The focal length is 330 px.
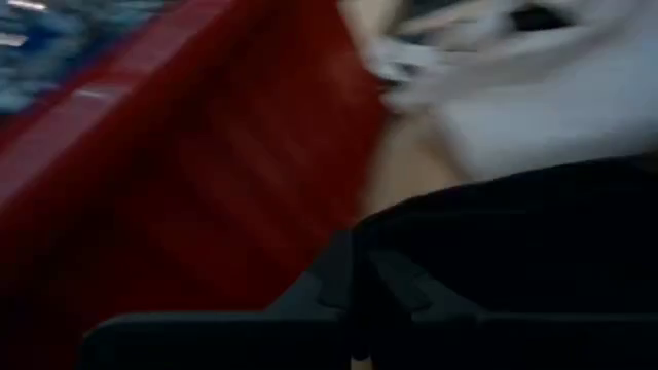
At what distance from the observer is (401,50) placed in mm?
509

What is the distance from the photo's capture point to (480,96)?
0.347m

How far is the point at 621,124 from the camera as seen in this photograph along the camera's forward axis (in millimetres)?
251

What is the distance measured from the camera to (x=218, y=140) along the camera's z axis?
0.537 feet

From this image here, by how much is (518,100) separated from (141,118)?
0.324m

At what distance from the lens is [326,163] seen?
27.1 cm

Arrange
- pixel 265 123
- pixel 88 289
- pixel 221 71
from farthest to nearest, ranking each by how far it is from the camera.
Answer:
pixel 265 123 > pixel 221 71 > pixel 88 289

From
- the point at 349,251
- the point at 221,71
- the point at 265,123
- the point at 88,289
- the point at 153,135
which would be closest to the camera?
the point at 349,251

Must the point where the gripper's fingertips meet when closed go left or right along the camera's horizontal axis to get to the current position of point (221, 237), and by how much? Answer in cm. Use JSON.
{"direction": "left", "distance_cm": 6.3}

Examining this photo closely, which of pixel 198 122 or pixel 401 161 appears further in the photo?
pixel 401 161

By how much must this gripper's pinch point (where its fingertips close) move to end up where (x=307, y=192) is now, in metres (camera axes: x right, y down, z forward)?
(-0.027, -0.016, 0.129)

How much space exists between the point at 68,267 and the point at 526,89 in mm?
376

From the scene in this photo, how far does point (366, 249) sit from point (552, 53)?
372mm

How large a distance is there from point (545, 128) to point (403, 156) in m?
0.153

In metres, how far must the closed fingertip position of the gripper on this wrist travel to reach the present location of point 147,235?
0.081

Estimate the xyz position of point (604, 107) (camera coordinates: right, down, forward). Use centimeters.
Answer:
(22.1, -6.6, 26.7)

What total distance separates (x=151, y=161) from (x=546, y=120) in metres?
0.302

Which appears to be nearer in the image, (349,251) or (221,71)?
(349,251)

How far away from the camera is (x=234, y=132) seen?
0.576 feet

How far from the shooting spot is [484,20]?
436mm

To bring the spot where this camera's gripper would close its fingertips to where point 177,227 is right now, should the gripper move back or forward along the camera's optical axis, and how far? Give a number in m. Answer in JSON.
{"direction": "forward", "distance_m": 0.028}

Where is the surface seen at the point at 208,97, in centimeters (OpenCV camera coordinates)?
(-5.9, -4.4, 15.8)

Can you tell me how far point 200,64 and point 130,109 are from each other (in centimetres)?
4.4

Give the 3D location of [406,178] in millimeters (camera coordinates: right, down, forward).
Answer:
(83, -11, 371)

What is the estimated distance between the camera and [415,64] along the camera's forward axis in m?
0.475

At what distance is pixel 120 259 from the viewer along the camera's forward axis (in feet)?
0.381

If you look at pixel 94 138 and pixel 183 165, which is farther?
pixel 183 165
